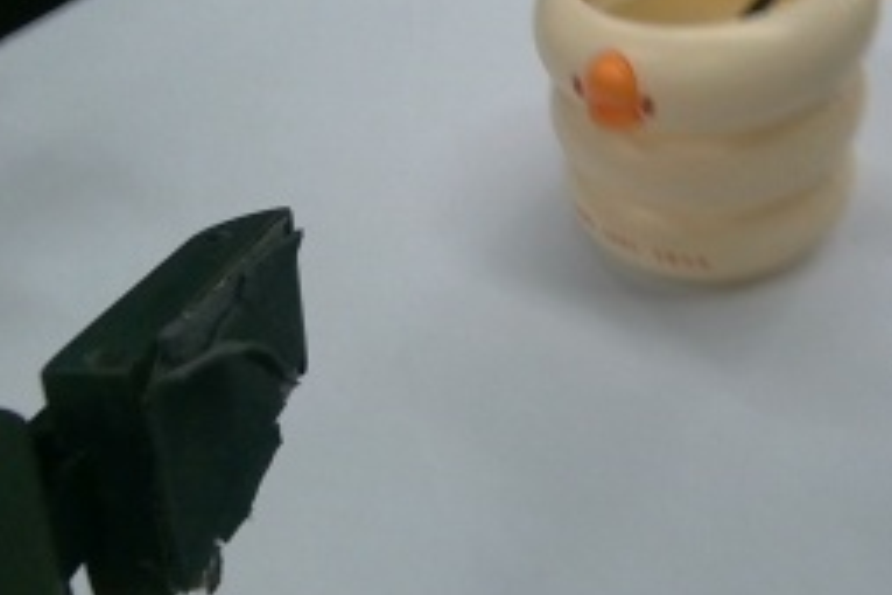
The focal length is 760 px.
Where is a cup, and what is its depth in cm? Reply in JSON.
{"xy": [708, 96], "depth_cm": 20.0}
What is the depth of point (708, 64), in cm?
19.7
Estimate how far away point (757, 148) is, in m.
0.217
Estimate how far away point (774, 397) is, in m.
0.232
